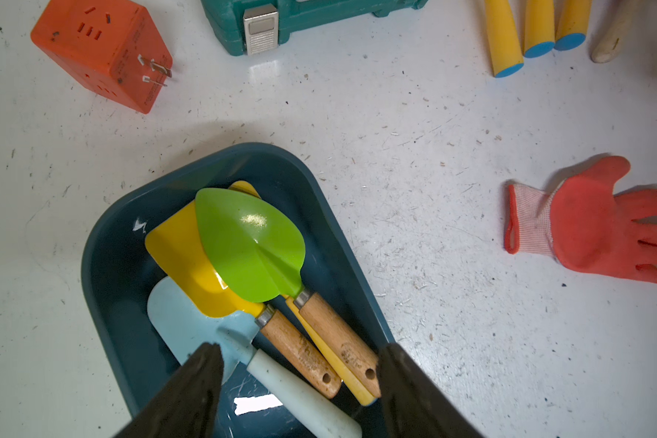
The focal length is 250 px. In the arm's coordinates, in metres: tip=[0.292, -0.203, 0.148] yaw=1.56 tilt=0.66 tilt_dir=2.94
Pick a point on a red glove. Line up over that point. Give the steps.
Red glove: pixel (576, 224)
Spot straight below the gripper: (279, 300)
Gap right in the image: about 0.314 m
Gap up in the image: about 0.068 m
Image right, in the arm's axes = (cos(yaw), sin(yaw)) = (cos(1.56), sin(1.56)) = (0.011, 1.000)
Image up, in the arm's axes = (-sin(yaw), cos(yaw)) = (-1.000, 0.011)
Move = gap right * image right + gap up * image up = 0.314 * (0.011, 1.000) + 0.068 * (-1.000, 0.011) = (-0.065, 0.315) m
Goal = tip + move = (0.292, -0.203) + (-0.065, 0.315) = (0.227, 0.112) m
Length of the move = sqrt((-0.065)^2 + 0.315^2) = 0.322 m
Already lined up (within 0.02 m)? 0.322 >= 0.02, so no
